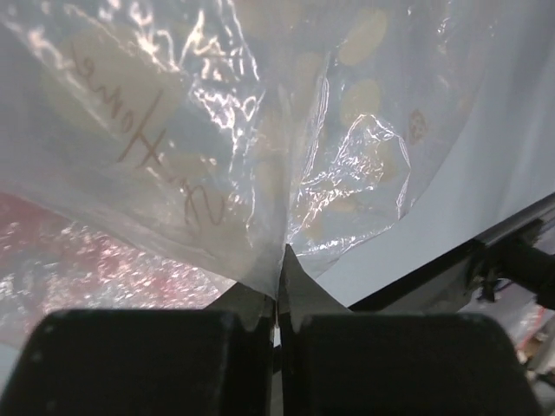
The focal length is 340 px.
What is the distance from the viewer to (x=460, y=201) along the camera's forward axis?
15.08 inches

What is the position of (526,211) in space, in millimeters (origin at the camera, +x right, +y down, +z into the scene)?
(414, 12, 553)

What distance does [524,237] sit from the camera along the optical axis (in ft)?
1.794

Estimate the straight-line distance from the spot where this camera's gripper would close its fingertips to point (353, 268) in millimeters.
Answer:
189

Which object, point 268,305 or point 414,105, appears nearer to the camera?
point 268,305

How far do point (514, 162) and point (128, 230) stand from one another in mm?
457

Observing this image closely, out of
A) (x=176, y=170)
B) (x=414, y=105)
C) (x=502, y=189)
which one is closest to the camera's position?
(x=176, y=170)

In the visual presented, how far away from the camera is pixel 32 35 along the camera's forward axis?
0.409 feet

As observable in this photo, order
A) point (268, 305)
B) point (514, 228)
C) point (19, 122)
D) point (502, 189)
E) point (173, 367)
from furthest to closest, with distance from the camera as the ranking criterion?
point (514, 228) → point (502, 189) → point (19, 122) → point (268, 305) → point (173, 367)

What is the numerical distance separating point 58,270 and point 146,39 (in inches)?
4.61

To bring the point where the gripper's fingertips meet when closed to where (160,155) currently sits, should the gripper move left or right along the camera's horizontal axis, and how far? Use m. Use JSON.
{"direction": "left", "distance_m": 0.058}

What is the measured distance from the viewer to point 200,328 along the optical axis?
0.101ft

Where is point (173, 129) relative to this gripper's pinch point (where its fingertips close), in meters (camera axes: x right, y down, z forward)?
(-0.051, -0.054, 0.014)

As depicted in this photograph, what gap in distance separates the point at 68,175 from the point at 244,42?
0.105 m

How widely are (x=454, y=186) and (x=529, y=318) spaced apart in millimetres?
680

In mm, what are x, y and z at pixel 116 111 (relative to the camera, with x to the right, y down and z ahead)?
(-73, -41, 147)

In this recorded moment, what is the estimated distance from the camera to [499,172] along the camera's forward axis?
16.13 inches

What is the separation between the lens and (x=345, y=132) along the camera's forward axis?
23.8 cm

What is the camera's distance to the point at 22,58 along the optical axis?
12.5cm

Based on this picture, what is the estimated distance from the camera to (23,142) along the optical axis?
0.438 ft

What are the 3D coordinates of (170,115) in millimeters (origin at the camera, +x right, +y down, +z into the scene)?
(-53, -43, 160)

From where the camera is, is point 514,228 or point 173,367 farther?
point 514,228

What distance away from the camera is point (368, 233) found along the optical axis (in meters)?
0.292

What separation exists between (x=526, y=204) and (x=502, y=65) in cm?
31.2

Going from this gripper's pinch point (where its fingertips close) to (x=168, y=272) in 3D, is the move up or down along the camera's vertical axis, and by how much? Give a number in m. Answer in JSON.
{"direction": "down", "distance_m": 0.023}

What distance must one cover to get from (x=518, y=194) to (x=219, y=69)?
0.494m

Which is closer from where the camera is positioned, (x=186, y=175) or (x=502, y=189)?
(x=186, y=175)
